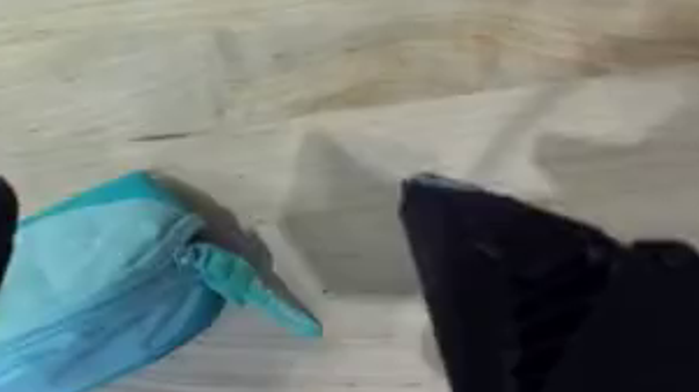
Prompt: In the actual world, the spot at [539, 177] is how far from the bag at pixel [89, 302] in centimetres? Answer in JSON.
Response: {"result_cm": 18.3}

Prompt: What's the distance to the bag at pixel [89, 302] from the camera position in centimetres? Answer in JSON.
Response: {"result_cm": 33.0}

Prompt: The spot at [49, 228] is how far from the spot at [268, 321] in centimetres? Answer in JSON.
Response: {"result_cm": 10.4}

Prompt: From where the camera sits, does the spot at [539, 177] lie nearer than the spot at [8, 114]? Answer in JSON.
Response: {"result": true}

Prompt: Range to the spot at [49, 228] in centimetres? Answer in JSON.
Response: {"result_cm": 35.9}

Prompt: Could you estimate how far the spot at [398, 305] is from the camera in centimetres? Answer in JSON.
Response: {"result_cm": 36.1}

